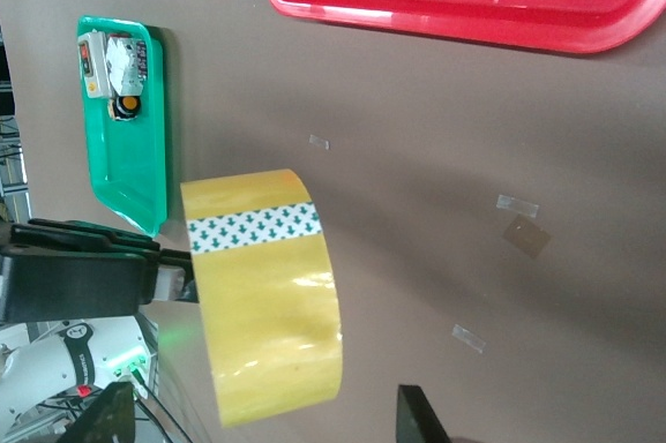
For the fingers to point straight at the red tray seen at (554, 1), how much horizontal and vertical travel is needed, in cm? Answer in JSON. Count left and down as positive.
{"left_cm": -18.1, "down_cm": -19.5}

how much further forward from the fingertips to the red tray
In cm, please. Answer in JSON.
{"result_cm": 15.0}

